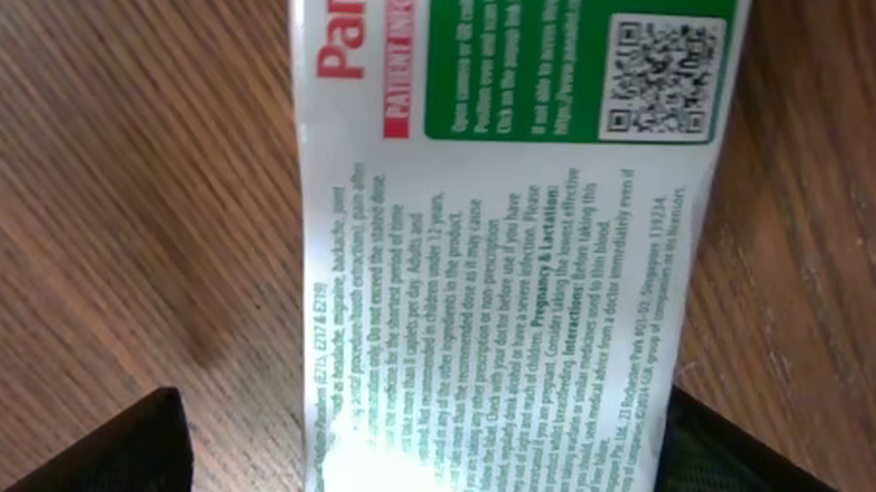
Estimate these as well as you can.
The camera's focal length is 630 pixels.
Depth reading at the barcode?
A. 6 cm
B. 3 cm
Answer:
A
